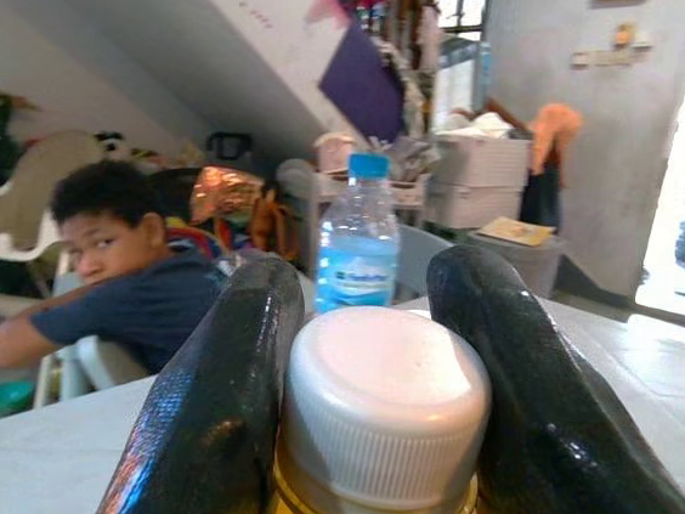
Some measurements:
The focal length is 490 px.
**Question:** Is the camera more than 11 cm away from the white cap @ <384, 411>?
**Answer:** Nope

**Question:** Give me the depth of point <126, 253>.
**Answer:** ~83.2 cm

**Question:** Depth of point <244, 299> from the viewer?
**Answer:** ~7.5 cm

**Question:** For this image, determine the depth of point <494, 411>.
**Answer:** ~6.6 cm

